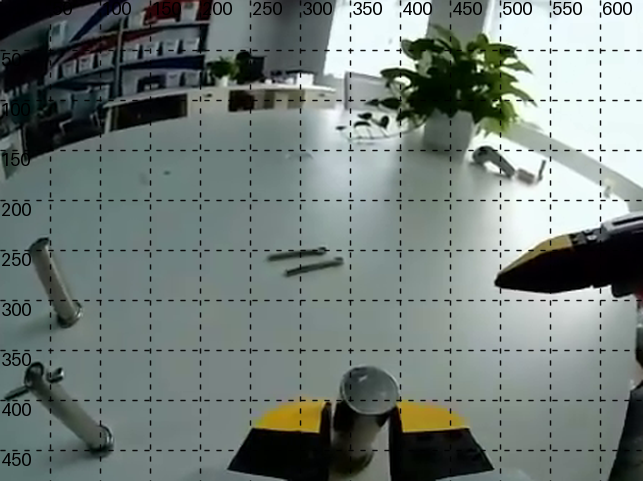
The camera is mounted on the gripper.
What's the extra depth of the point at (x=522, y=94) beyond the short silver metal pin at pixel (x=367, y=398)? In this image, the point at (x=522, y=94) is behind the short silver metal pin at pixel (x=367, y=398) by roughly 46.1 centimeters.
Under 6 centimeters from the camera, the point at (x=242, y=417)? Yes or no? no
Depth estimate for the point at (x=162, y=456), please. Measured from the camera, the point at (x=162, y=456) is 10.7 centimeters away.
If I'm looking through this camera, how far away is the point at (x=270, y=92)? The distance between the lens and the point at (x=270, y=92) is 339.1 centimeters.
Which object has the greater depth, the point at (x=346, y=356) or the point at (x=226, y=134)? Comparing the point at (x=346, y=356) with the point at (x=226, y=134), the object at greater depth is the point at (x=226, y=134).
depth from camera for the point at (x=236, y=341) The depth of the point at (x=236, y=341) is 17.9 centimeters.
